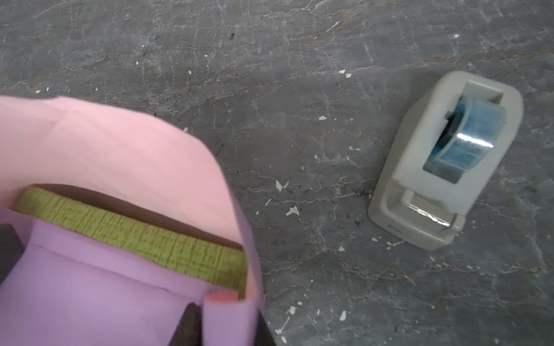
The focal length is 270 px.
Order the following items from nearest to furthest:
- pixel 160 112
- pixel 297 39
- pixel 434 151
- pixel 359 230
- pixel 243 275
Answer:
pixel 243 275 → pixel 434 151 → pixel 359 230 → pixel 160 112 → pixel 297 39

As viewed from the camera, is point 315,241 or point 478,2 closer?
point 315,241

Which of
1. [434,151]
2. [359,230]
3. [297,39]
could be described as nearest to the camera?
[434,151]

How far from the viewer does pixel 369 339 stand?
0.212 meters

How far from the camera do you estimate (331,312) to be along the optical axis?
8.52 inches

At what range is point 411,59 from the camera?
288 millimetres

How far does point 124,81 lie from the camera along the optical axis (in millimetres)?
286

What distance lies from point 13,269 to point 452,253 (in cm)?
27.8

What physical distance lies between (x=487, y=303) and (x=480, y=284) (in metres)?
0.011

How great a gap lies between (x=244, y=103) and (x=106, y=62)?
0.190 m

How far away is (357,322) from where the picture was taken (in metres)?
0.215

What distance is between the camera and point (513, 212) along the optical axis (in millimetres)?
242

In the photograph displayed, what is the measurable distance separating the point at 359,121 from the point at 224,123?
0.128 m

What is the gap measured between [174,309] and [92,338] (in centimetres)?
3.2

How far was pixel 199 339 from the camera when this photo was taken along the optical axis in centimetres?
7.5

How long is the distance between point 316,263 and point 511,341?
5.02 inches

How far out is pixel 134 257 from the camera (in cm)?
10.1

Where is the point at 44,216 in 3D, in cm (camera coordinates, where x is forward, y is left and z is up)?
(10.7, 10.9, -2.0)

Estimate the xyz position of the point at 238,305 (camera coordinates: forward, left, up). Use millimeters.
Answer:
(73, 11, -34)

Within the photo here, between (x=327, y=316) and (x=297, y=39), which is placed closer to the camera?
(x=327, y=316)

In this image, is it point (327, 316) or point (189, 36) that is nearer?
point (327, 316)

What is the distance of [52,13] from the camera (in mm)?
328

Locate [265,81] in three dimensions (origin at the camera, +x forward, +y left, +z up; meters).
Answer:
(0.283, 0.014, 0.091)
